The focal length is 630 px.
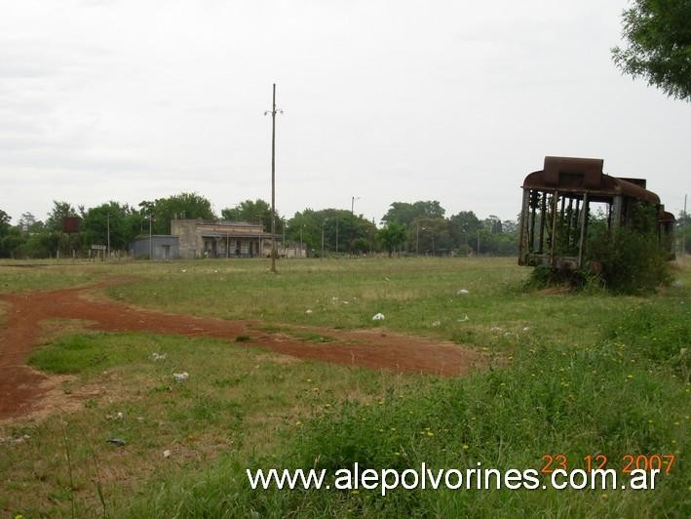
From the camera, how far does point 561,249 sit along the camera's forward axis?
1953 cm

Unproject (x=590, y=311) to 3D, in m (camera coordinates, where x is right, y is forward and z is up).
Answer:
(5.35, 13.82, -1.14)

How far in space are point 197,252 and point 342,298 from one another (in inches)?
2507

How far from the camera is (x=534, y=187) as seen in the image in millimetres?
19636

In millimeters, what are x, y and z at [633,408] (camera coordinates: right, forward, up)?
(2369, 5190, -1220)

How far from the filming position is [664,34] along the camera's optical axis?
16.7 m

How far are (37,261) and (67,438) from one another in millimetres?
51916

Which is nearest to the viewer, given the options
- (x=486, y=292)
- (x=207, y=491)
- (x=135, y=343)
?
(x=207, y=491)

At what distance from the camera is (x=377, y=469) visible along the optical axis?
418 centimetres

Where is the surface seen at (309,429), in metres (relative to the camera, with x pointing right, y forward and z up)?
(-0.28, 4.98, -1.34)

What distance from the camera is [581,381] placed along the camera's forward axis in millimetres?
6002

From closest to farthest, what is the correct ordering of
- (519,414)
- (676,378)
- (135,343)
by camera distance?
(519,414) → (676,378) → (135,343)

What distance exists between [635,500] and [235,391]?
4831mm

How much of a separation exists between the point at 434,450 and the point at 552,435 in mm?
1028

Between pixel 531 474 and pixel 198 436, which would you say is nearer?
pixel 531 474

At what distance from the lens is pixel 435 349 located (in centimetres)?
1025

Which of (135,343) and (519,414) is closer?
(519,414)

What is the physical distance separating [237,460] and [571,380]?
3320 mm

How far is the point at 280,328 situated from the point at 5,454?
7.78 metres

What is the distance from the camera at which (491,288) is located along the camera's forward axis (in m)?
21.4

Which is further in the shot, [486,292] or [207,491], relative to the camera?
[486,292]

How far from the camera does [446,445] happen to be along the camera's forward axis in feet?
15.2

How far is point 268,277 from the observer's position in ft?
98.8
